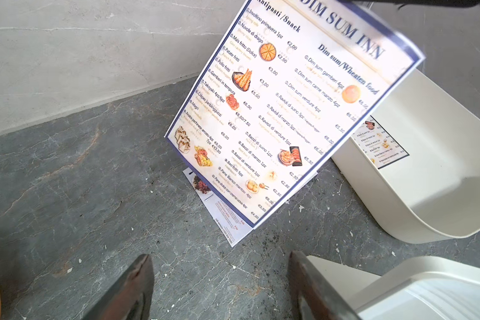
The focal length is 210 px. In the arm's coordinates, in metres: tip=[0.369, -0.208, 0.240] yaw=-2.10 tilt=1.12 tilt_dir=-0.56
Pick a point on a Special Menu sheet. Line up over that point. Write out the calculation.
Special Menu sheet: at (307, 61)
Going straight down, the gripper lands at: (209, 300)
Error right in the image ≈ 0.089 m
Error up in the image ≈ 0.171 m
Image right, in the arm's axes = (cos(yaw), sin(yaw)) = (cos(-2.10), sin(-2.10)) = (-0.505, -0.863)
Image up, in the arm's axes = (-sin(yaw), cos(yaw)) = (0.863, -0.505)
Move = error right × image right + error up × image up = 0.089 × (-0.505, -0.863) + 0.171 × (0.863, -0.505) = (0.103, -0.163) m
Target = tip + move = (0.369, -0.208) + (0.103, -0.163) = (0.472, -0.371) m
Distance to move = √(0.103² + (-0.163)²) = 0.193 m
Lined up to begin with (within 0.02 m)? 0.193 ≥ 0.02, so no
